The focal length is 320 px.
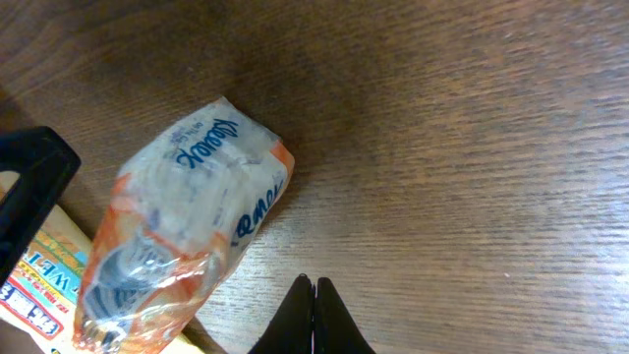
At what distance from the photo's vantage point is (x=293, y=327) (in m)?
0.063

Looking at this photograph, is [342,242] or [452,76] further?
[342,242]

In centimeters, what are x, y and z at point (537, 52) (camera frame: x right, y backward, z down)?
(4.7, -6.6, -2.6)

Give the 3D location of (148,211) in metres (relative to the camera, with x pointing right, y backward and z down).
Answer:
(-0.036, -0.070, 0.008)

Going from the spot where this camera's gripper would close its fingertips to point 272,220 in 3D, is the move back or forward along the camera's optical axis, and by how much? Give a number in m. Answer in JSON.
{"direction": "forward", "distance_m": 0.020}

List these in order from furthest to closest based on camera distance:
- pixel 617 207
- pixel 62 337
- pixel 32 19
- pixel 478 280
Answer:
pixel 62 337 → pixel 32 19 → pixel 478 280 → pixel 617 207

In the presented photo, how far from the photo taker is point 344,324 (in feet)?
0.214

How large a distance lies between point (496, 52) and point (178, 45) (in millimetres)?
89

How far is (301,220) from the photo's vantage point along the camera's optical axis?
0.360 feet

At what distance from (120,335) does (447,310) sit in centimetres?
9.5

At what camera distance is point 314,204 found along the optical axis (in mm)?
105

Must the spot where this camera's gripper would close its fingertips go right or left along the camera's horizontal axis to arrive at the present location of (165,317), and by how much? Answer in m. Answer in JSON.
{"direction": "left", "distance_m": 0.036}

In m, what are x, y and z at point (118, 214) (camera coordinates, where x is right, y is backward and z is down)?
(-0.044, -0.072, 0.009)

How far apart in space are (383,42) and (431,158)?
0.105ft

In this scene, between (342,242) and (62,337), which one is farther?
(62,337)

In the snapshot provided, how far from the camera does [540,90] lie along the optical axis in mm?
69

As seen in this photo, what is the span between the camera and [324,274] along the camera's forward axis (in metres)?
0.116

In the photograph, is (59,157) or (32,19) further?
(32,19)

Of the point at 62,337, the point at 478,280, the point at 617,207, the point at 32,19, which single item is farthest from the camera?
the point at 62,337

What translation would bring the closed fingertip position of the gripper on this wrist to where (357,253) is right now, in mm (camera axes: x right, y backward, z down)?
(15, -12, -9)

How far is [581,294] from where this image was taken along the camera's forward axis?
0.084 metres

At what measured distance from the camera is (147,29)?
0.332ft

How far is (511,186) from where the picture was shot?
0.079 metres

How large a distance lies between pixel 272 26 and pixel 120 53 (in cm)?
6.1

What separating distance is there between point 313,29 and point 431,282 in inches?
3.25

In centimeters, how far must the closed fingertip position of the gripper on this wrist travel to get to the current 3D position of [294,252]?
2.4

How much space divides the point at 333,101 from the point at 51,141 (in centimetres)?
8.6
